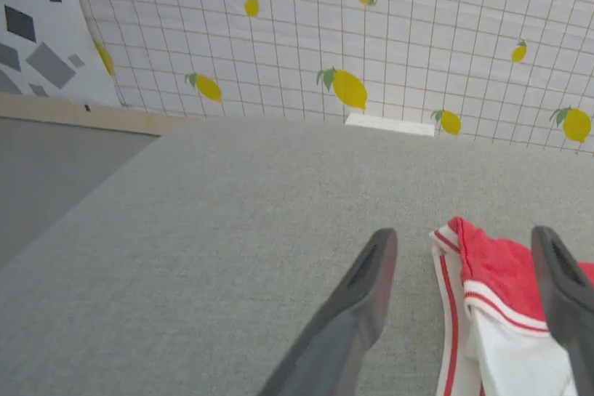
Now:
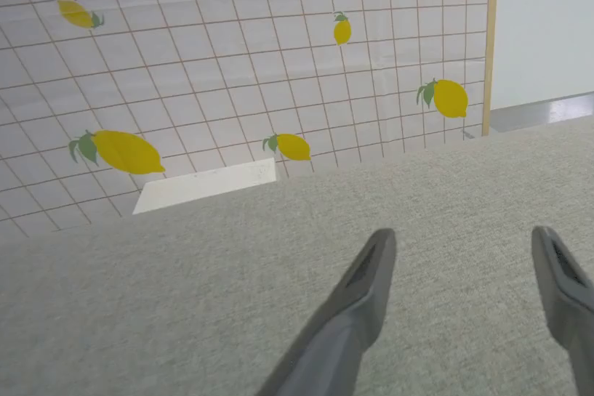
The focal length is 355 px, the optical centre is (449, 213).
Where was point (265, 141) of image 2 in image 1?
[434, 112]
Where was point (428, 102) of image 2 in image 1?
[558, 122]
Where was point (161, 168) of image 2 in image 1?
[363, 107]
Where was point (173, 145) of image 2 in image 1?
[378, 95]
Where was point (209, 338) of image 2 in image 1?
[474, 186]
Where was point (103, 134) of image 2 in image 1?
[341, 72]
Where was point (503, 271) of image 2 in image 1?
[591, 209]
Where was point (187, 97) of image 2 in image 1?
[401, 67]
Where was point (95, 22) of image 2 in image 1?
[371, 2]
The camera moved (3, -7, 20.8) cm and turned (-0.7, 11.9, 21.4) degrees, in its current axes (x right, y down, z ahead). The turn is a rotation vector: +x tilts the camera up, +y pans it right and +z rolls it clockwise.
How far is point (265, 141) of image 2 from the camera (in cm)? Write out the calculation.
In image 1: (434, 112)
Lens distortion: small
Corrected for the turn = (434, 112) rotated by (0.7, -11.9, -21.4) degrees = (321, 130)
Shift in x = 321 - 265 = 56 px
Pixels from centre = 321 - 449 = -128 px
Depth = (focal length · move right - pixels from centre · move ahead) / shift = (355 · 3 - (-128) · 20.8) / 56 = (1065 - (-2662.4)) / 56 = 3727.4 / 56 = 66.6 cm
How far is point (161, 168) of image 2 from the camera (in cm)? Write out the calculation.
In image 1: (363, 107)
Lens distortion: too large to triangulate
Depth by eye ≈ 61.5 cm
